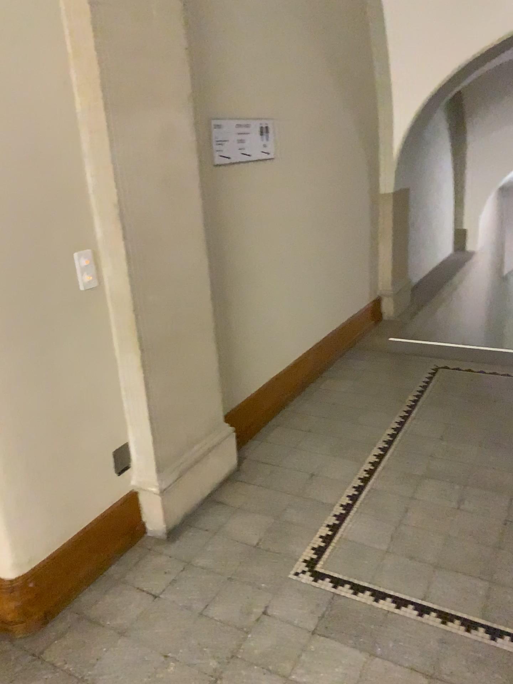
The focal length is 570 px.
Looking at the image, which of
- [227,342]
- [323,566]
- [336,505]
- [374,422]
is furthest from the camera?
[374,422]

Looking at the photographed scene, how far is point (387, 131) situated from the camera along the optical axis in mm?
4754

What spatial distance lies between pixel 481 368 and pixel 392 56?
250cm

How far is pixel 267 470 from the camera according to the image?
9.71 feet

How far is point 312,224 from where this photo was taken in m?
3.90

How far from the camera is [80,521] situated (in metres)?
2.23

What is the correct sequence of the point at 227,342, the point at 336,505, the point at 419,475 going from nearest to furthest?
the point at 336,505 < the point at 419,475 < the point at 227,342

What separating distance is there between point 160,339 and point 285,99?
184 cm

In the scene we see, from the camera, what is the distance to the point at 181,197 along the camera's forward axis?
240 centimetres

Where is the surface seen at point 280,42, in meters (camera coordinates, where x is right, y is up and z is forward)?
(0.15, 1.68, 3.27)

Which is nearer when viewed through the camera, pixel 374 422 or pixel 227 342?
pixel 227 342

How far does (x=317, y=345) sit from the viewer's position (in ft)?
13.6

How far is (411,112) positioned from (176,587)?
4.07 metres

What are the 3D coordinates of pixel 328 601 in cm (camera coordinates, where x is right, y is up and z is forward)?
(27, -97, 207)

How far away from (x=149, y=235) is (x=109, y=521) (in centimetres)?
119

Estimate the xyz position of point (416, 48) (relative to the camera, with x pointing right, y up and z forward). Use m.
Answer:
(1.24, 2.20, 4.35)

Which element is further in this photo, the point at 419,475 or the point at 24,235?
the point at 419,475

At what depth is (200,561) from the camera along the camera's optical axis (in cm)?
232

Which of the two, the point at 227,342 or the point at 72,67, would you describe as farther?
the point at 227,342

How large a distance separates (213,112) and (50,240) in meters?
1.21

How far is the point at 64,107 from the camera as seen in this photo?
1.97 metres

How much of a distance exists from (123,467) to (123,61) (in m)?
1.60

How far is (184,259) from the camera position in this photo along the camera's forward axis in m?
2.47
